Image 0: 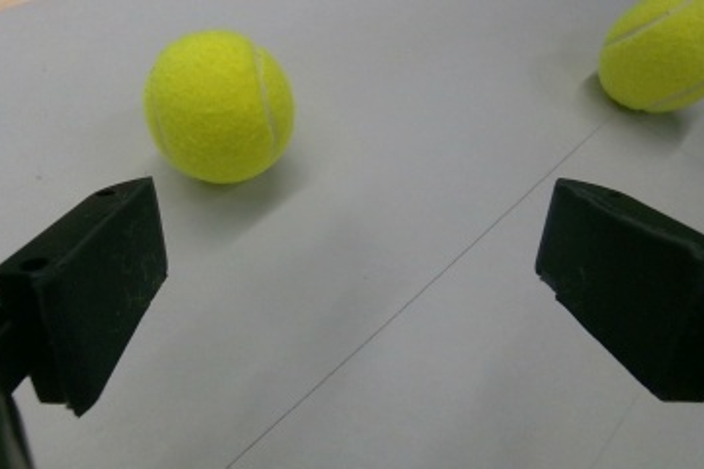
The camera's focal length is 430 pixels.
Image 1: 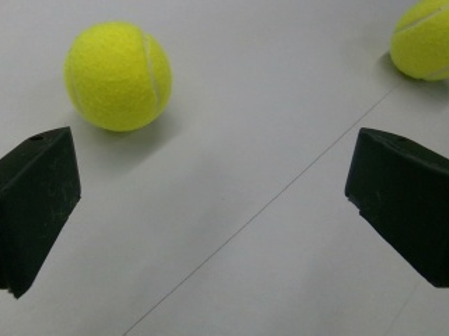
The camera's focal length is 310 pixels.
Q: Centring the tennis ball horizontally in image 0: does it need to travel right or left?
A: right
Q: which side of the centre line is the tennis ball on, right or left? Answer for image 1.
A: left
